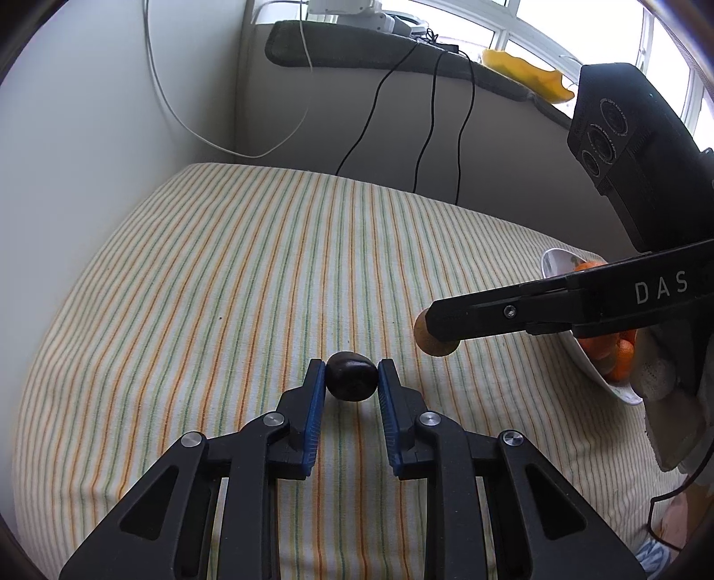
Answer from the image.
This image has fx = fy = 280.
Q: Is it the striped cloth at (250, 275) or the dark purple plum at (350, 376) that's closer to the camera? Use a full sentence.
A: Weighing the striped cloth at (250, 275) against the dark purple plum at (350, 376) for camera distance, the nearer is the dark purple plum.
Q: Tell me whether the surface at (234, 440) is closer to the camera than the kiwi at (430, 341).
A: yep
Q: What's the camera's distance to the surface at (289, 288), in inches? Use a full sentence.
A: In camera coordinates, the surface at (289, 288) has a depth of 6.7 in.
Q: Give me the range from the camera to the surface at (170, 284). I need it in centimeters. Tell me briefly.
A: The surface at (170, 284) is at a depth of 15.2 cm.
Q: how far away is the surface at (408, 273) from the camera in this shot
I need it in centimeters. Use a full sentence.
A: Seen from the camera, the surface at (408, 273) lies at a depth of 20.0 cm.
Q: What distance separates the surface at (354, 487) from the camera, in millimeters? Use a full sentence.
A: Relative to the camera, the surface at (354, 487) sits at a depth of 100 mm.
